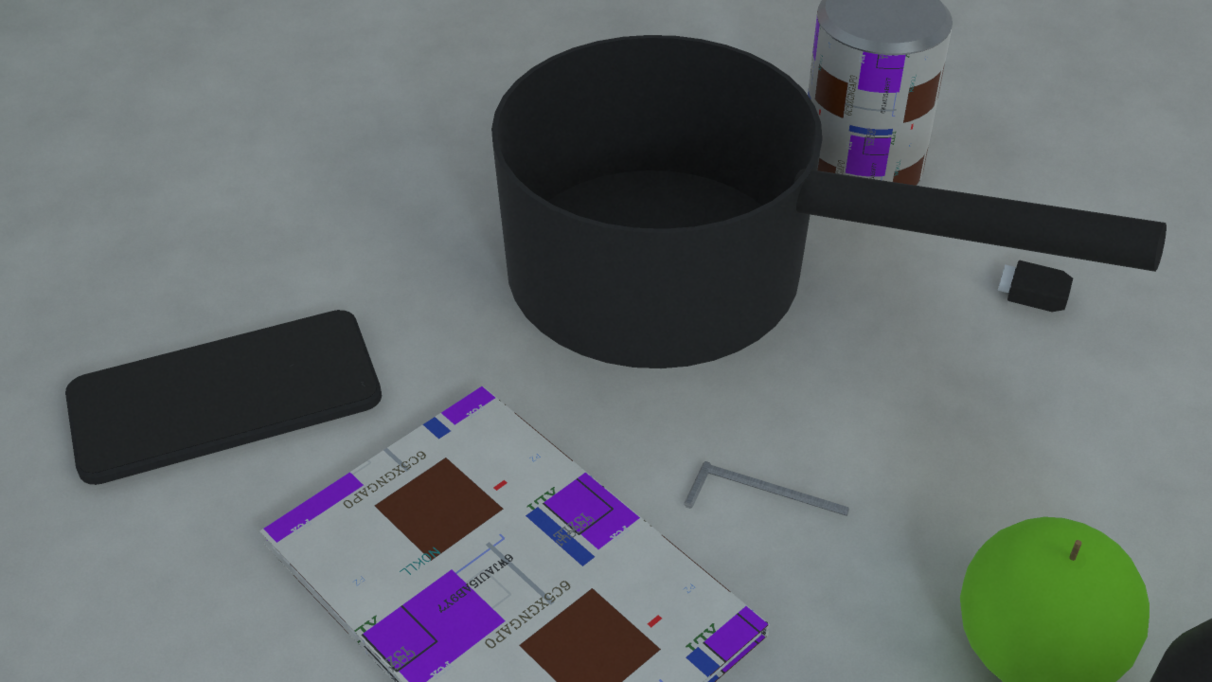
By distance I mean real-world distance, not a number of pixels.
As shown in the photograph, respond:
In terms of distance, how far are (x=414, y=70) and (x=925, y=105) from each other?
342 millimetres

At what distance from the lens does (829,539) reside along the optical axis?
0.636 meters

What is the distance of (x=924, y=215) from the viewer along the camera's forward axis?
0.645m

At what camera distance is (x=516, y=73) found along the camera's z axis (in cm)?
90.7

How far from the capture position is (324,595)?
604 millimetres

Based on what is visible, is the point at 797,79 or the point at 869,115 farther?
the point at 797,79

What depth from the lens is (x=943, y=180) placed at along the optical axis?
0.824 meters

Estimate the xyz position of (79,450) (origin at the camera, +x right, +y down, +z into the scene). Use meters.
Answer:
(-0.257, 0.053, 0.667)

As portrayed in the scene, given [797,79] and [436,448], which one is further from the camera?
[797,79]

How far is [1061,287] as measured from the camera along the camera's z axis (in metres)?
0.738

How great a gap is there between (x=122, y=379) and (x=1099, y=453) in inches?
19.36

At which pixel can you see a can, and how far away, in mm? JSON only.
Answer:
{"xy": [878, 84], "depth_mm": 746}

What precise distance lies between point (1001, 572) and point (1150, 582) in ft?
0.366

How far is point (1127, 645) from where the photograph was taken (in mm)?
538

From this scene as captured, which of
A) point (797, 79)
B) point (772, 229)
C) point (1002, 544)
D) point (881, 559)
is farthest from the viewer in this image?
point (797, 79)

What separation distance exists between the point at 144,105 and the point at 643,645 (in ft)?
1.696

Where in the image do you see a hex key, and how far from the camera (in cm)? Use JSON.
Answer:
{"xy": [760, 485], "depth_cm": 65.5}

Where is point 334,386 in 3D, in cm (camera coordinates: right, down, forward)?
(-13.8, 2.3, 69.6)

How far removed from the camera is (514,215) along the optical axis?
692 millimetres
